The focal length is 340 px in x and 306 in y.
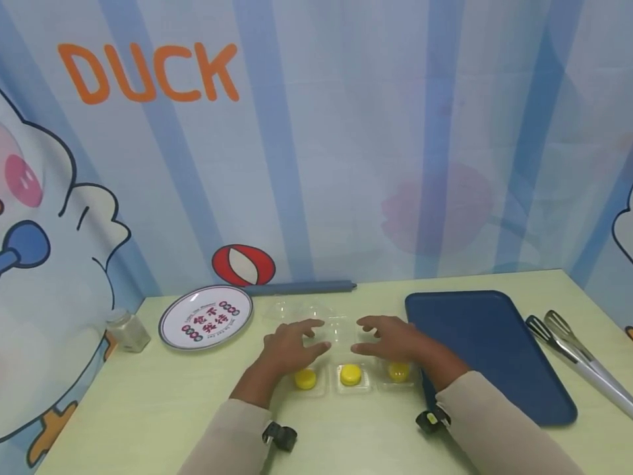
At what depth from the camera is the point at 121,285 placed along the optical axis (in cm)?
73.8

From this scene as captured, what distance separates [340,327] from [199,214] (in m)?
0.38

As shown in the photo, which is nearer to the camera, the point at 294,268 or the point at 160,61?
the point at 160,61

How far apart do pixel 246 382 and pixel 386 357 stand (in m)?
0.22

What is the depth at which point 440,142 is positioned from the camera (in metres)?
0.61

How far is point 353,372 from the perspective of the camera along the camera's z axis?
1.954 feet

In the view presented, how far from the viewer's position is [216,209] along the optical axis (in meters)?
0.69

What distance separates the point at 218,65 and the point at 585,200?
0.73m

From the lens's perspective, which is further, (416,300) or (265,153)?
(416,300)

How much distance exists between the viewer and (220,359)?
67.0cm

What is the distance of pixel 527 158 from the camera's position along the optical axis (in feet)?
2.11

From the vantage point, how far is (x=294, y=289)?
0.79m

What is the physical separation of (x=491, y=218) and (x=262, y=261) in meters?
0.51

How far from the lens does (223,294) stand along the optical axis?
79.4 centimetres

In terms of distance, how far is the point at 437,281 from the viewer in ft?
2.65

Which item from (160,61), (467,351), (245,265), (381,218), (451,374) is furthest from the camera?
(245,265)

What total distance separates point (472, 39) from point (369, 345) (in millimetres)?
561

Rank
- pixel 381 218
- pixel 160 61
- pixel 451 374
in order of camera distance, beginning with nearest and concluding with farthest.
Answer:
pixel 451 374, pixel 160 61, pixel 381 218

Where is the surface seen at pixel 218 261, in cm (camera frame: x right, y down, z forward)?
(-21.8, 6.0, 77.4)

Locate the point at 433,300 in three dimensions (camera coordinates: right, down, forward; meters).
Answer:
(0.252, 0.150, 0.724)

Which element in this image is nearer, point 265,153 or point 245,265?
point 265,153

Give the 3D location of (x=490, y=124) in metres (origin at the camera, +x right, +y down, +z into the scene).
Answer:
(0.314, -0.224, 0.601)

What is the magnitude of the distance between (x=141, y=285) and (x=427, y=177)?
26.87 inches
